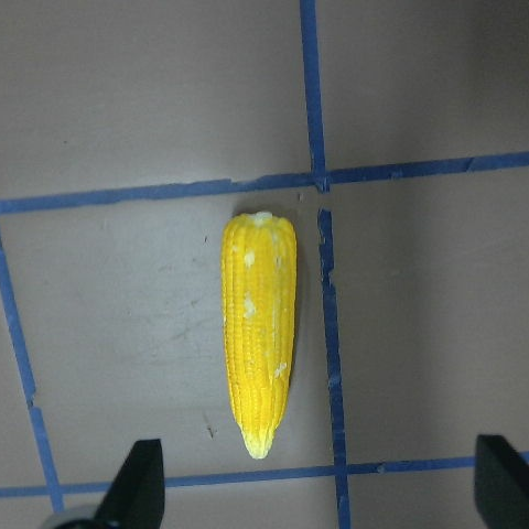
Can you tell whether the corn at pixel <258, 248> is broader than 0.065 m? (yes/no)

No

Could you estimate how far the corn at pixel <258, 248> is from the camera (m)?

0.318

